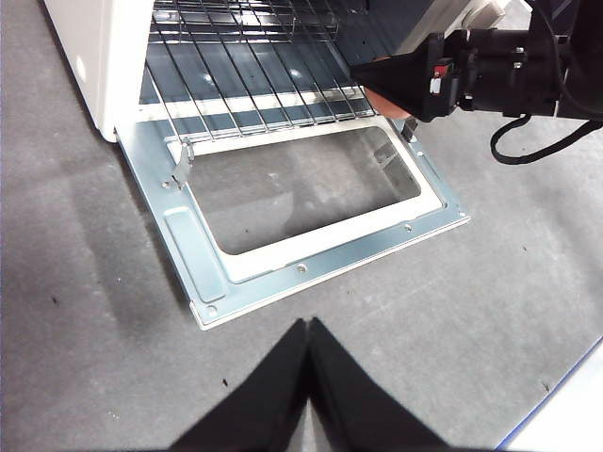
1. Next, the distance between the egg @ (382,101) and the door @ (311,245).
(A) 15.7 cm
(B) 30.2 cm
(A)
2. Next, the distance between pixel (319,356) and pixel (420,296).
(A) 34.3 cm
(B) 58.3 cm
(A)
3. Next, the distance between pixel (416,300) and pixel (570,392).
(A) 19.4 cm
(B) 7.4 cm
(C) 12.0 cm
(A)
